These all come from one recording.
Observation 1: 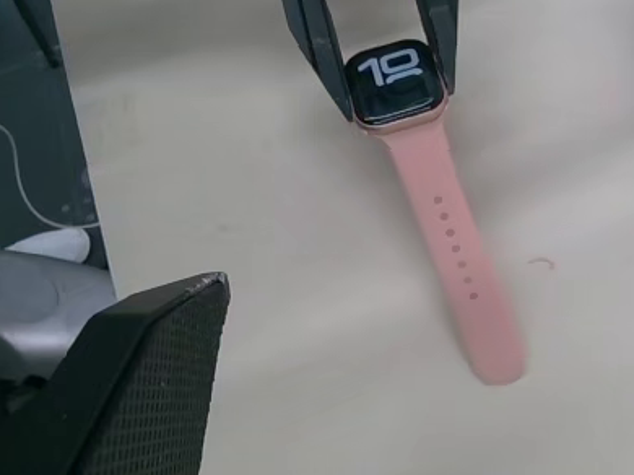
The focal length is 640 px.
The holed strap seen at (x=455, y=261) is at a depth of two hundred fifty-six millimetres.
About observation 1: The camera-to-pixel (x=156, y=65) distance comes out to three hundred fifty-four millimetres.
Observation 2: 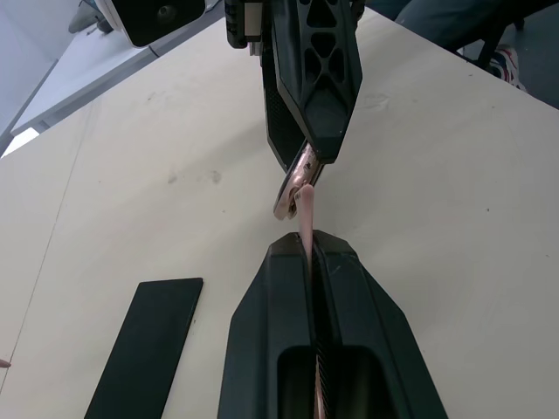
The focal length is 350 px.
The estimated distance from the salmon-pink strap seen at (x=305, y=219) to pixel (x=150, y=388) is one hundred fifty-one millimetres.
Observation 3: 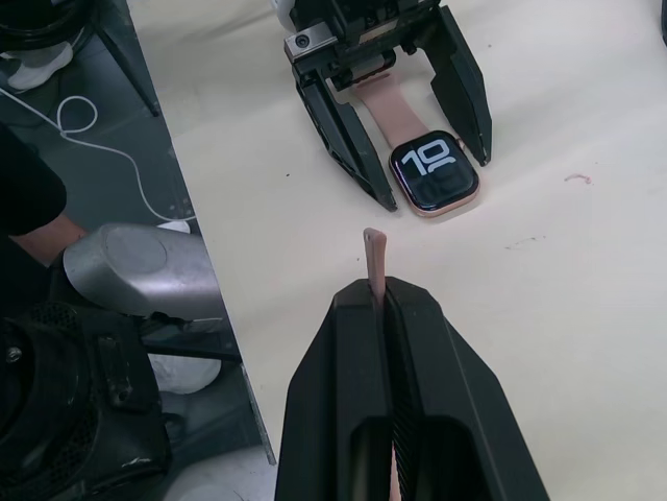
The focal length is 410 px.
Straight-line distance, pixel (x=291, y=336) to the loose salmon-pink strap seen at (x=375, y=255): one hundred two millimetres.
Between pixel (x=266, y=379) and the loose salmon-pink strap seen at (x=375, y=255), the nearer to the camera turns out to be the loose salmon-pink strap seen at (x=375, y=255).
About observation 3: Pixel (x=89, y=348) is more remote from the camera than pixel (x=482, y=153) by seventy-one millimetres.
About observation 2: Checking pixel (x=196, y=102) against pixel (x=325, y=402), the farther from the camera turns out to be pixel (x=196, y=102).
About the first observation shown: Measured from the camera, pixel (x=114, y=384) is sixty-seven millimetres away.
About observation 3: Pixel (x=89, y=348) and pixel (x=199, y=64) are two hundred two millimetres apart.
